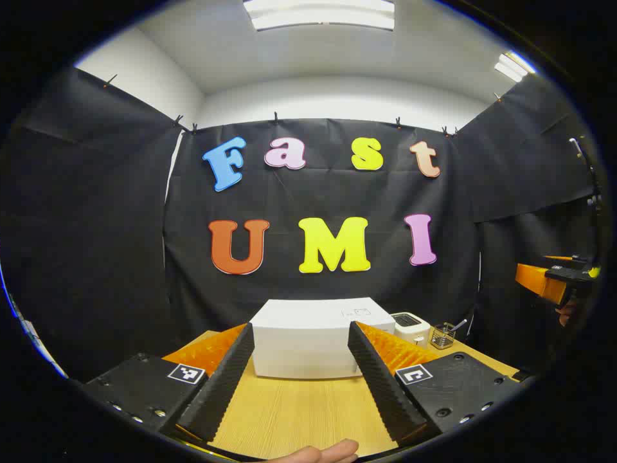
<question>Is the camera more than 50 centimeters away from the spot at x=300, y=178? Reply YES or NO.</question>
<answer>YES</answer>
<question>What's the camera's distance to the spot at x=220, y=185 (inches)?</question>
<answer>I'd estimate 37.6 inches.</answer>
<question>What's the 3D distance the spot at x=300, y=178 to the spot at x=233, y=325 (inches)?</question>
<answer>It's about 33.9 inches.</answer>
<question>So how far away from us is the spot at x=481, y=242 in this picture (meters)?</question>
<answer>Roughly 0.816 meters from the viewpoint.</answer>
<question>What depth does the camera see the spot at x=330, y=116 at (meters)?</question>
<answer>Looks like 1.073 meters.</answer>
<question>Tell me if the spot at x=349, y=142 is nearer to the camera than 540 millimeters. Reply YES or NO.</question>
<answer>NO</answer>
